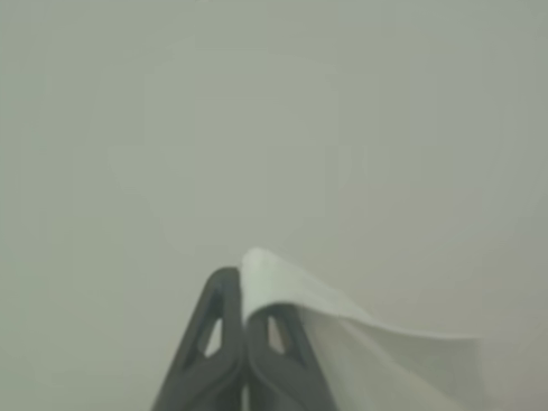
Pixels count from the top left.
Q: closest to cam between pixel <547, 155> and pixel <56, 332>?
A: Pixel <56, 332>.
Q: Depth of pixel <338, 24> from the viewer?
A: ~323 mm.
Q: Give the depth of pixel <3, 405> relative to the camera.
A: ~292 mm.
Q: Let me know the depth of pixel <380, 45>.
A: ~327 mm.
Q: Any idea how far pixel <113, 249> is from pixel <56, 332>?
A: ~56 mm.
